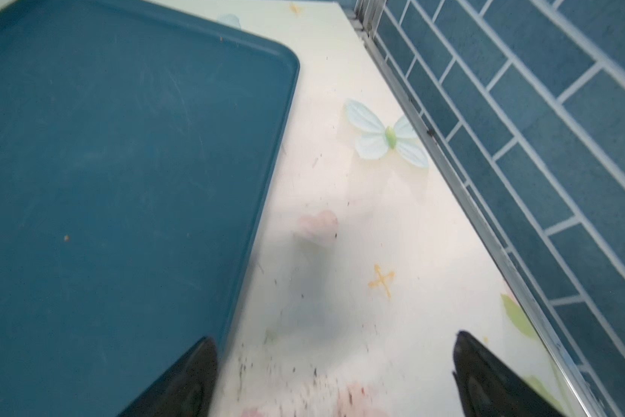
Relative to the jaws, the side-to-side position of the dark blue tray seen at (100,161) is 0.177 meters left.
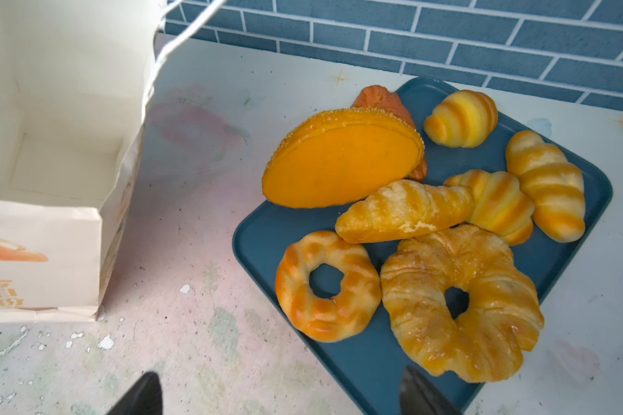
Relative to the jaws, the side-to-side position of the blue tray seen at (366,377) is 0.088 meters right.
